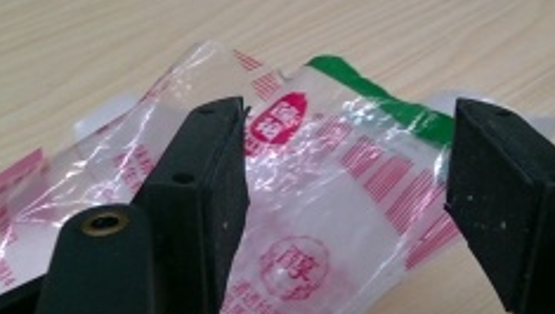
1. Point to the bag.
(324, 199)
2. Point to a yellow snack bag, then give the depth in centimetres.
No yellow snack bag visible.
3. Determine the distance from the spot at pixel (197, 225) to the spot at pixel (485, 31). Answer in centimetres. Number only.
24.7
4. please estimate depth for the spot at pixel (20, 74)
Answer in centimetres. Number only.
27.2
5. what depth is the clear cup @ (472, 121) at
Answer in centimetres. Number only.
No clear cup in this image.
